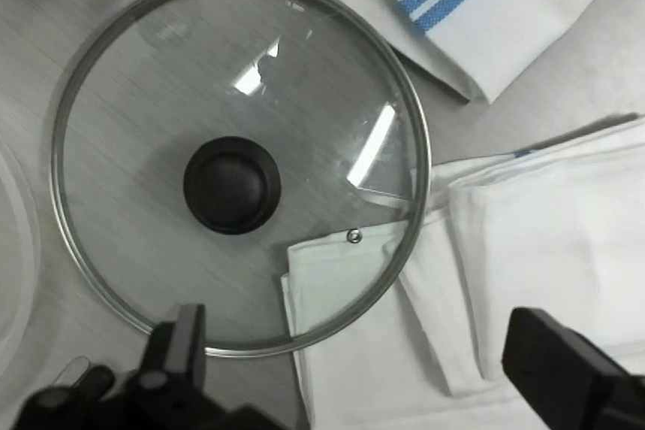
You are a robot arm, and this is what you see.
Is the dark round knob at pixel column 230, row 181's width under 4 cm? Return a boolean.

false

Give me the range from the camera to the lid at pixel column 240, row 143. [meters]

The camera is 0.317 m from the lid at pixel column 240, row 143.

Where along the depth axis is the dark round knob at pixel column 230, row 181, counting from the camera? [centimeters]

31.2 cm or so.

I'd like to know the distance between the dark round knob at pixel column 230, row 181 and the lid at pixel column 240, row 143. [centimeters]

They're about 2.4 cm apart.

